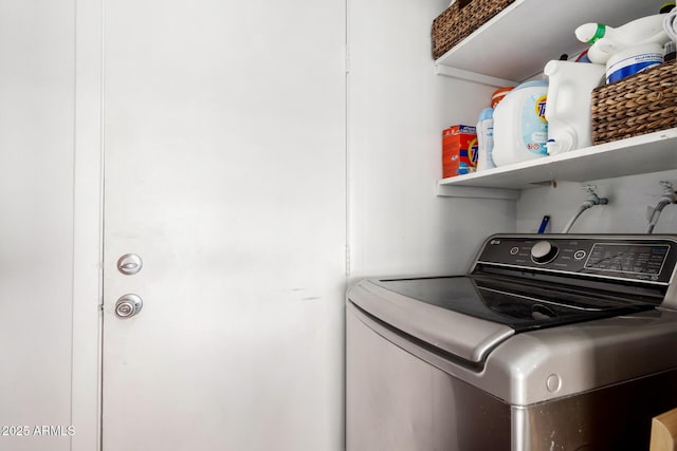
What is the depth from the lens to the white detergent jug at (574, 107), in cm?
91.8
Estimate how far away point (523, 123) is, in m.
1.07
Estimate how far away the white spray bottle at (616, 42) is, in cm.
84.7
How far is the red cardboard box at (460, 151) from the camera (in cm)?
130.4
